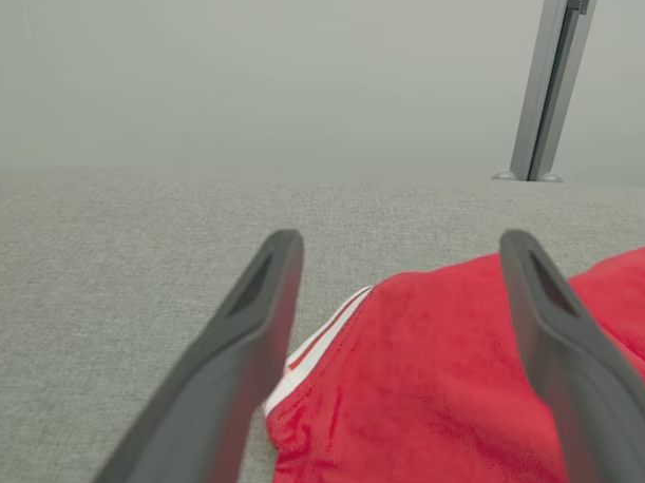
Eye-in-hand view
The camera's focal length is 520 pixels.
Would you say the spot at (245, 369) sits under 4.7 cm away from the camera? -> Nope
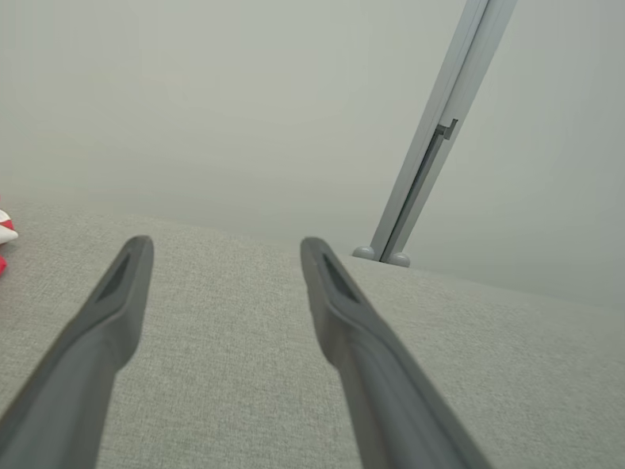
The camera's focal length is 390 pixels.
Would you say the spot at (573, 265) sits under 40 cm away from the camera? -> Nope
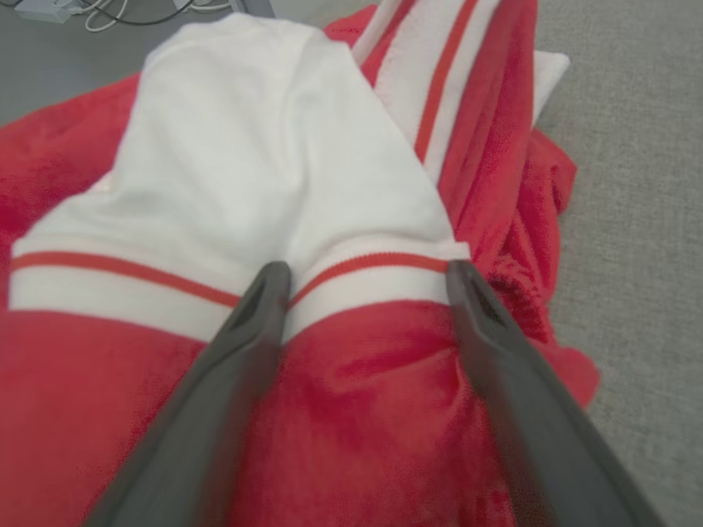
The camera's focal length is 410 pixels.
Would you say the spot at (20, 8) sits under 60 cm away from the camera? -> Nope
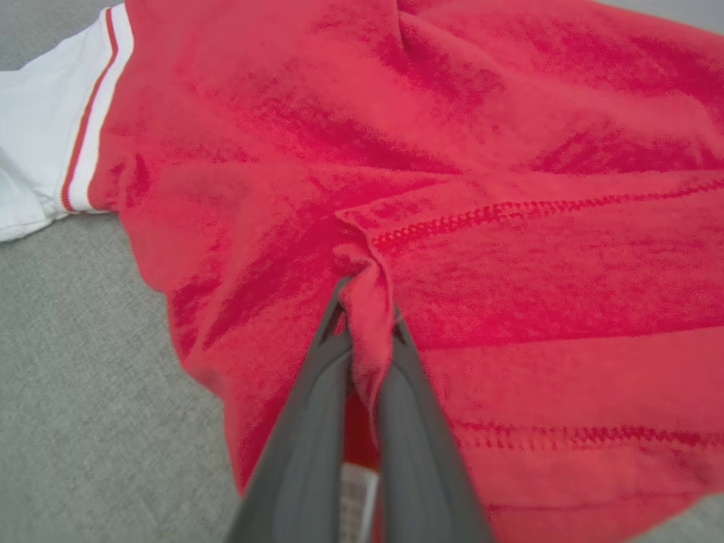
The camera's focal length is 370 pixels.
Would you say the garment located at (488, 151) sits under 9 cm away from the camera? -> Nope
